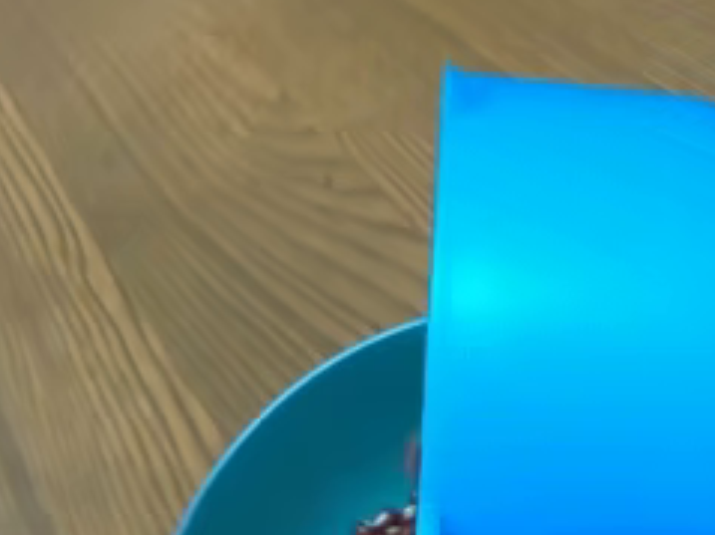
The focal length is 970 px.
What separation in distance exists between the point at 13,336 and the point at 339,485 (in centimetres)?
23.9

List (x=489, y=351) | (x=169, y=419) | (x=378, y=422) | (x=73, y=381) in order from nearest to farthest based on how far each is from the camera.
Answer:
(x=489, y=351)
(x=378, y=422)
(x=169, y=419)
(x=73, y=381)

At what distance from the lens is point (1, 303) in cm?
48.2

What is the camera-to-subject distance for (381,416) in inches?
11.12

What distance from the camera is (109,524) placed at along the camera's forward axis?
38.4cm

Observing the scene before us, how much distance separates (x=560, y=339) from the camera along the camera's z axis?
0.310 feet

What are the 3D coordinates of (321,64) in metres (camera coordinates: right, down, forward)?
(-0.018, -0.109, 0.526)

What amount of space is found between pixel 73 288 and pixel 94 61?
0.582 ft

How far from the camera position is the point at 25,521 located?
0.40m

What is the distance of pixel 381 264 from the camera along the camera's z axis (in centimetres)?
42.5

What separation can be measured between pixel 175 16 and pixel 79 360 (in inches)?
9.70

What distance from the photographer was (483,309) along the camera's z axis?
9.5cm

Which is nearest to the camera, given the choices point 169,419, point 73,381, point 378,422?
point 378,422

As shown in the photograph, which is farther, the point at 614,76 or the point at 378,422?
the point at 614,76

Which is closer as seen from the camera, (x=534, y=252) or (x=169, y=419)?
(x=534, y=252)

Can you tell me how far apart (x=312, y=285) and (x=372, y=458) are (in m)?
0.15

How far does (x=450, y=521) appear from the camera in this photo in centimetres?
9.5

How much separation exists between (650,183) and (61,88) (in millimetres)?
532

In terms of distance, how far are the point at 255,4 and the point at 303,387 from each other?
0.37 m

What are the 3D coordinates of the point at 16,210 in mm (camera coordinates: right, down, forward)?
(-176, -29, 524)

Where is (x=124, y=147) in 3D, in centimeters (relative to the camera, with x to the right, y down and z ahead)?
(-12.2, -6.3, 53.0)

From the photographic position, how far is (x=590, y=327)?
3.74 inches
